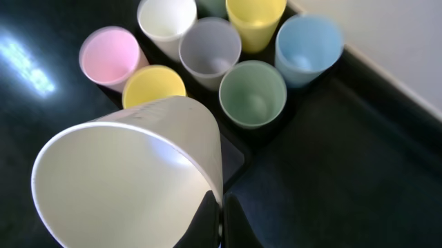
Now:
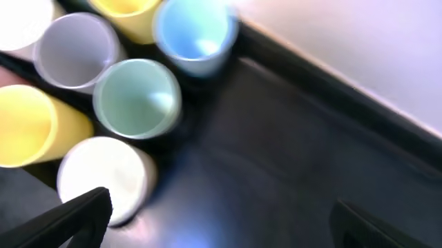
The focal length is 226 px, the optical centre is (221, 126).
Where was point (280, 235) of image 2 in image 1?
[323, 230]
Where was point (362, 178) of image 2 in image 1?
[406, 197]
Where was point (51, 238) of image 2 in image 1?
on the gripper
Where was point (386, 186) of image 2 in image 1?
[429, 209]
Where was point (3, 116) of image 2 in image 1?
[146, 86]
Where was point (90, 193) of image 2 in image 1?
on the gripper
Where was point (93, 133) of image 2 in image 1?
hidden
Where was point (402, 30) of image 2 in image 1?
out of view
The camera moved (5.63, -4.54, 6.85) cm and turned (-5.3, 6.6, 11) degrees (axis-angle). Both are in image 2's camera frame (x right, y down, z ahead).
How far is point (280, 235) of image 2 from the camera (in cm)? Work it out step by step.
In image 1: (323, 230)
Lens distortion: small
Corrected for the turn = (323, 230) rotated by (5.3, -6.6, -11) degrees = (305, 185)
Shift in y = 185 - 235 = -50 px
Pixels from centre = 185 - 126 = 59 px
Depth = (focal length · move down - pixels from centre · move ahead) / shift = (226 · (-4.54) - 59 · 6.85) / (-50) = (-1026.04 - 404.15) / (-50) = -1430.19 / (-50) = 28.6 cm
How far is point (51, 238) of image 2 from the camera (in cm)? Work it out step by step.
In image 1: it moves with the camera, so can't triangulate
Depth by eye ≈ 6.5 cm
